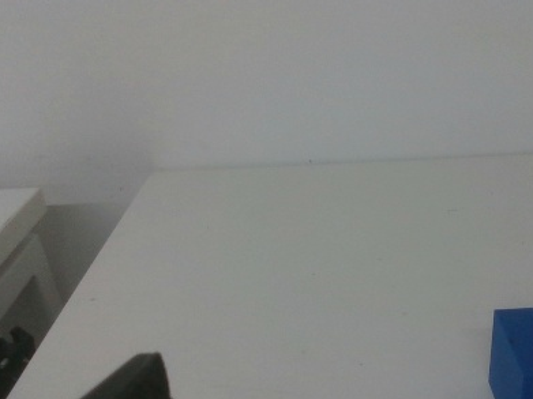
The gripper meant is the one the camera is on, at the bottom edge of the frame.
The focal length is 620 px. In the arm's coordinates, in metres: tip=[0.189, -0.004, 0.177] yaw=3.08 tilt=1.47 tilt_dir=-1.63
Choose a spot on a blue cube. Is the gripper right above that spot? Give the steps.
Blue cube: at (529, 328)
Spot straight below the gripper: below the picture
Gap right in the picture ≈ 0.082 m
Gap up in the picture ≈ 0.157 m
Picture right, in the arm's axes = (cos(yaw), sin(yaw)) = (cos(3.08), sin(3.08)) = (-0.998, 0.062)
Picture up, in the arm's axes = (-sin(yaw), cos(yaw)) = (-0.062, -0.998)
Move = gap right * picture right + gap up * picture up = 0.082 * (-0.998, 0.062) + 0.157 * (-0.062, -0.998) = (-0.092, -0.152) m
Target = tip + move = (0.189, -0.004) + (-0.092, -0.152) = (0.097, -0.156) m
Distance to move = sqrt((-0.092)^2 + (-0.152)^2) = 0.178 m
Lined up (within 0.02 m)? 0.178 >= 0.02, so no
